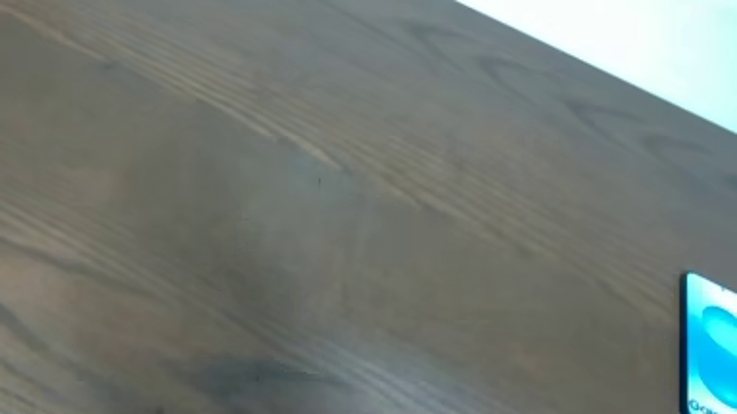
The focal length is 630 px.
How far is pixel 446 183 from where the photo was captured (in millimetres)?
560

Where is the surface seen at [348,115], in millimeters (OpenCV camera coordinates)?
(-19, -82, 571)

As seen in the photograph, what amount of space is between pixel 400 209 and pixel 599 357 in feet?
0.643

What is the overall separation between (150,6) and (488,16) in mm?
389

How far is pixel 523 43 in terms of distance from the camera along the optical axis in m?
0.746

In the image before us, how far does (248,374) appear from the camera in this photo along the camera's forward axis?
1.279 feet

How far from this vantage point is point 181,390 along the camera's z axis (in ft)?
1.210

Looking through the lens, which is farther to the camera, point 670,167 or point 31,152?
point 670,167

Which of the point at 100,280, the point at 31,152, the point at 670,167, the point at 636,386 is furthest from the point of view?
the point at 670,167

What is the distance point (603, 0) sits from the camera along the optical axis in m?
0.712

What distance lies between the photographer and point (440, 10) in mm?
732

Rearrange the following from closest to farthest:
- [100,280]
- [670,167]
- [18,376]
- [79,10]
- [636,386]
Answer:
[18,376], [100,280], [636,386], [79,10], [670,167]

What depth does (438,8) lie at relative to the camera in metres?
0.733

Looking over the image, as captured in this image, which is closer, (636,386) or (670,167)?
(636,386)

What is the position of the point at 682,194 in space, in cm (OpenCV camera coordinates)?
(32.4, -1.2, 67.0)

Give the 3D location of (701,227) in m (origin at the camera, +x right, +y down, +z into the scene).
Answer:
(0.332, 0.021, 0.645)

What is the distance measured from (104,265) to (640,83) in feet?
2.113

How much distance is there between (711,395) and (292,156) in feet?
1.263

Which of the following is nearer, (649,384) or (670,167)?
(649,384)

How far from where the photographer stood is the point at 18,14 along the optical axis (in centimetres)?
51.2

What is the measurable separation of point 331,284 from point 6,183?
237 mm

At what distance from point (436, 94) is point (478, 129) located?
0.055m

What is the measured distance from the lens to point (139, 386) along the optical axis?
14.23 inches
